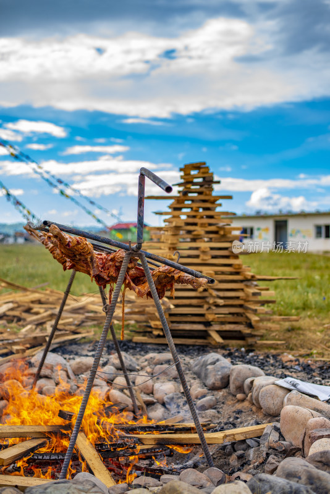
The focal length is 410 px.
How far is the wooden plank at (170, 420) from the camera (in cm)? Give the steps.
Edges: (158, 424), (182, 415)
Actual size ~ 30.1 cm
Apparent size = sqrt((182 - 158)**2 + (424 - 415)**2) = 26 px
Depth = focal length * actual size / apparent size = 410 * 30.1 / 26 = 474.7 cm
